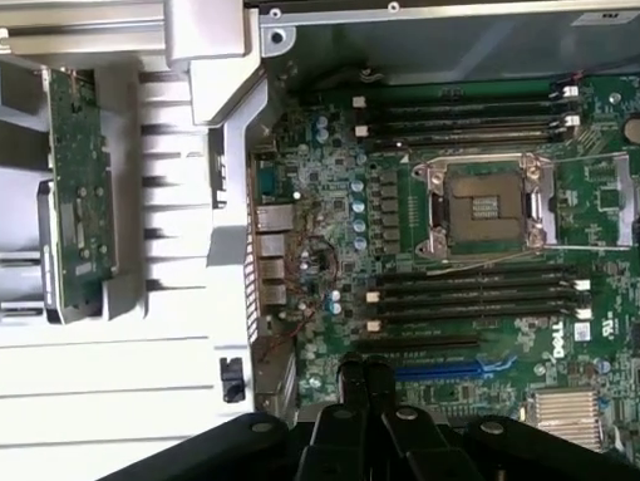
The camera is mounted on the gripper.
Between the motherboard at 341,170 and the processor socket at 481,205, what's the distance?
approximately 10.4 centimetres
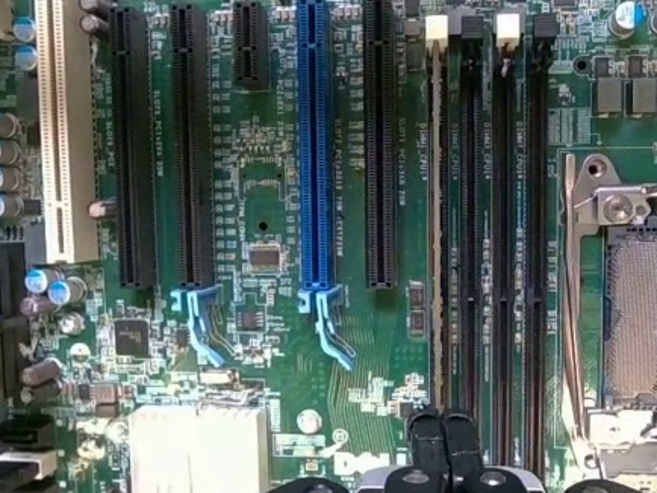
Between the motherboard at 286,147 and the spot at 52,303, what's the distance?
approximately 9.6 centimetres
